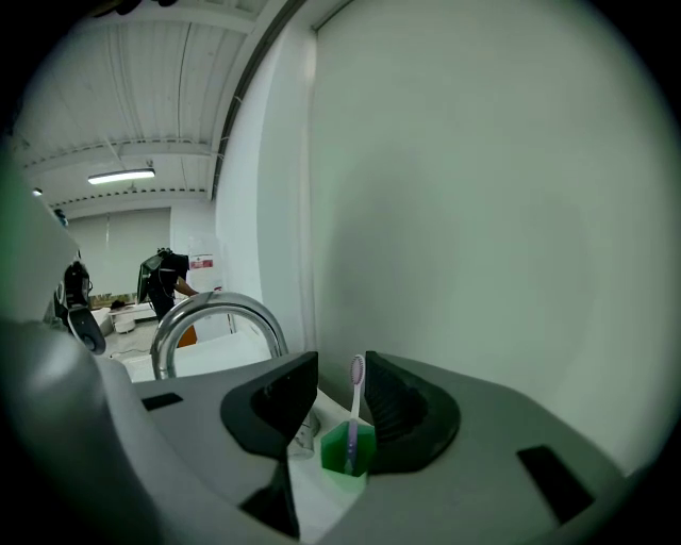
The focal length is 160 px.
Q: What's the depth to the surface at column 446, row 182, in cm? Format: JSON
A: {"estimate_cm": 21.4}
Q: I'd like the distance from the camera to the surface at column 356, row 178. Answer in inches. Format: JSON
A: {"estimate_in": 13.4}
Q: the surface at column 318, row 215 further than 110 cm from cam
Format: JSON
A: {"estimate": false}
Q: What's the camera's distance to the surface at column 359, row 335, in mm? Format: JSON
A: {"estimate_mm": 381}
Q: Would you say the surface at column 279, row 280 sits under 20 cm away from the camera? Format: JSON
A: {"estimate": false}
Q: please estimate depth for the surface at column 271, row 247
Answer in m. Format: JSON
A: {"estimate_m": 0.418}
